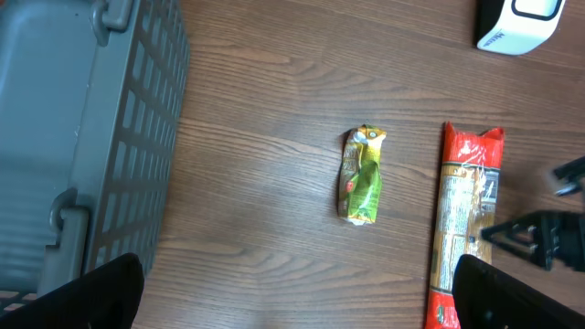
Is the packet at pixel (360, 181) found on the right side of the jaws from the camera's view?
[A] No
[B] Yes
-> B
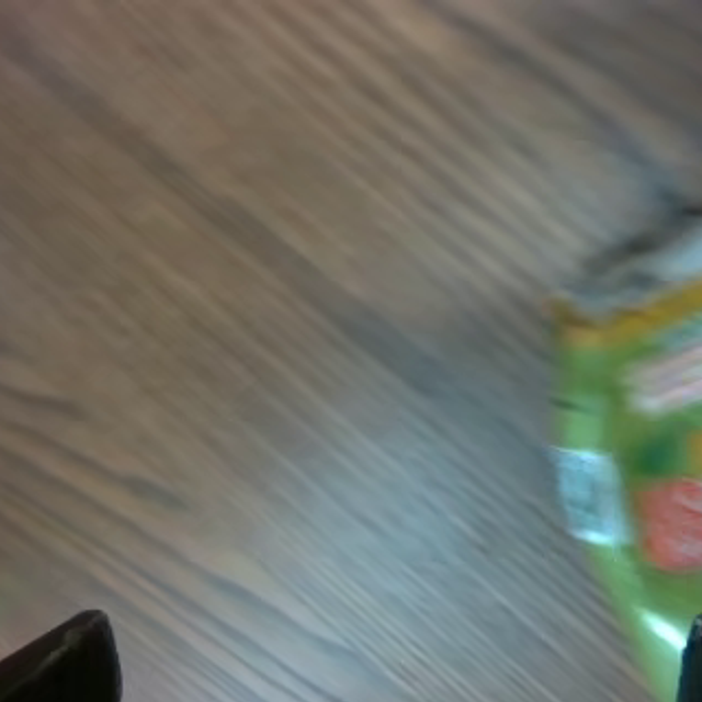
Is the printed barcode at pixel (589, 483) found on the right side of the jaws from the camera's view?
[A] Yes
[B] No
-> A
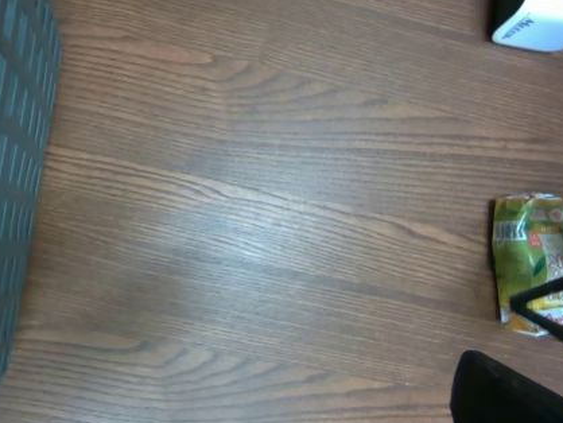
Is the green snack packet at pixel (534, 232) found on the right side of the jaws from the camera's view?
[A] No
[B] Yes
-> B
